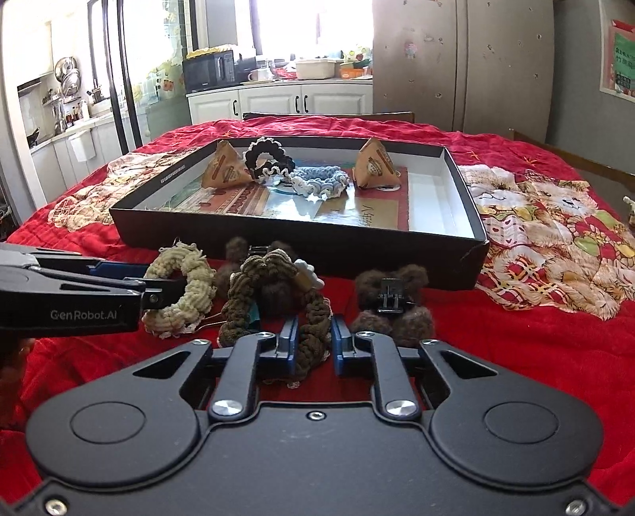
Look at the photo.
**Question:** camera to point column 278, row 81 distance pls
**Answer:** Close to 1.661m.

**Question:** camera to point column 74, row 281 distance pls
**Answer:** Close to 0.106m.

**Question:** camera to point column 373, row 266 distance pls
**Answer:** Close to 0.190m.

